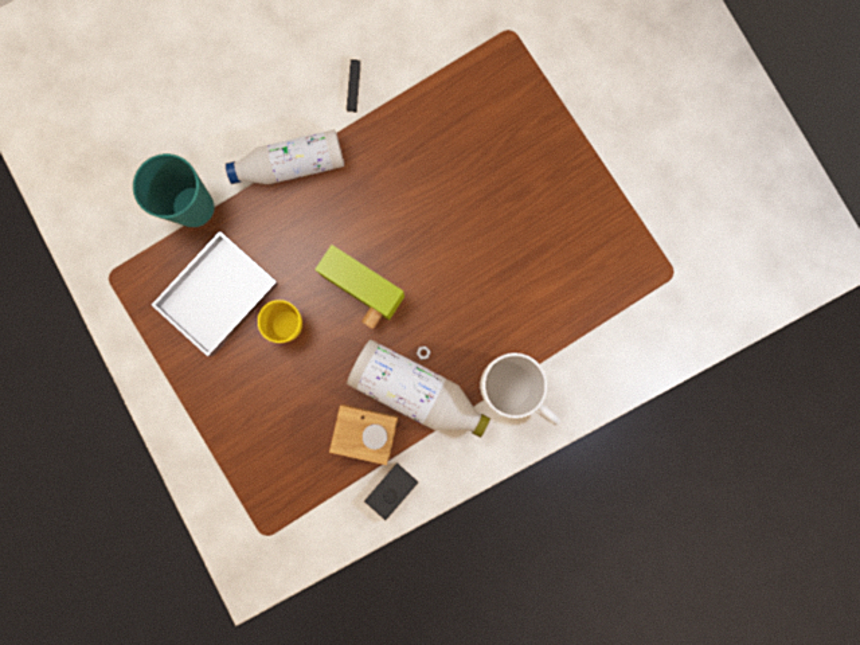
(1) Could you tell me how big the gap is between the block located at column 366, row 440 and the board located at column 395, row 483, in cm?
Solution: 1.0 cm
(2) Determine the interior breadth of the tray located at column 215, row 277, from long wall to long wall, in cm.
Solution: 9.8 cm
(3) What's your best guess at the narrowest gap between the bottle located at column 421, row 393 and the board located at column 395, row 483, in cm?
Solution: 6.6 cm
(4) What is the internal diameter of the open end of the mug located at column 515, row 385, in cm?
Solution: 7.4 cm
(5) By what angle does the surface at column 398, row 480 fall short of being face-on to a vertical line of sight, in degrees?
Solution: 0 deg
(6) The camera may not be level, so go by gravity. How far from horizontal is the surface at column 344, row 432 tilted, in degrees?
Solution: 0 deg
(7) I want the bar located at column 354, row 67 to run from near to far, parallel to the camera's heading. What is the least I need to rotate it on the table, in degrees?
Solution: 2 deg
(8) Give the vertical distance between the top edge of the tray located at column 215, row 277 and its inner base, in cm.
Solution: 2.2 cm
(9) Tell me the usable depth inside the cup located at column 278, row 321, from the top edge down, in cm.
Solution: 5.1 cm
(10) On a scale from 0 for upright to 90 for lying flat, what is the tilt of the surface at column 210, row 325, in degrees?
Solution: 90 deg
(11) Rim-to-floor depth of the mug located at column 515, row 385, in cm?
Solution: 9.8 cm
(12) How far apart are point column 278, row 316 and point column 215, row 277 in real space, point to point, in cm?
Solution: 10.4 cm
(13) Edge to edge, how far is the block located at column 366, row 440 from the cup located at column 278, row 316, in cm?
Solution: 10.8 cm
